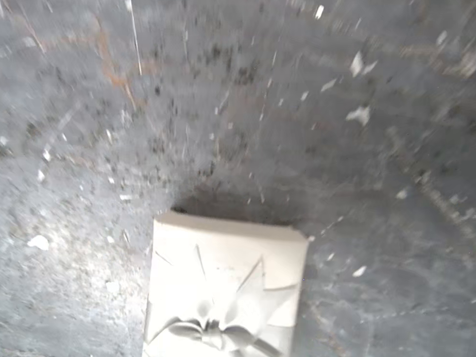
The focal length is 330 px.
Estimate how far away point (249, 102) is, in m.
0.174
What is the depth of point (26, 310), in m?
0.200
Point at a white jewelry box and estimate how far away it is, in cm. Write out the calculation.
Position in the image: (225, 300)
Opposite edges: (147, 292), (297, 314)
Apparent span = √((297 − 147)² + (314 − 292)²) = 152 px
Actual span ≈ 7.0 cm
Distance = focal length × actual span ÷ apparent span = 330 × 7.0 ÷ 152 = 15.2 cm
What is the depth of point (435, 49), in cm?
16.3
